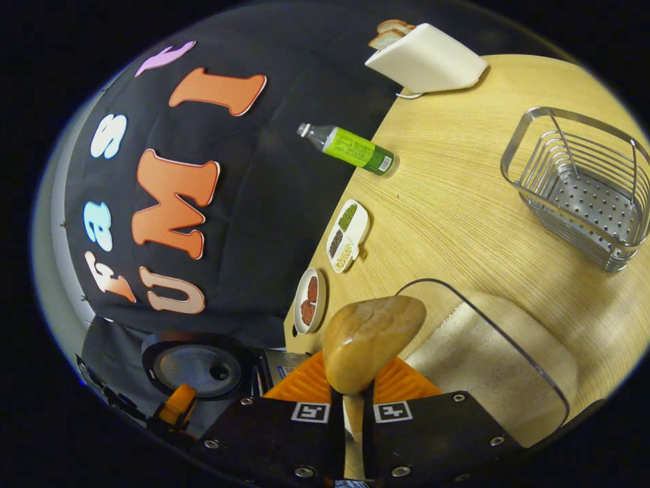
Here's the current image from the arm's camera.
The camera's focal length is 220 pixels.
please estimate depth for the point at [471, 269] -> Close to 0.196 metres.
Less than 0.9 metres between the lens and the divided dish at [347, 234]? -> yes
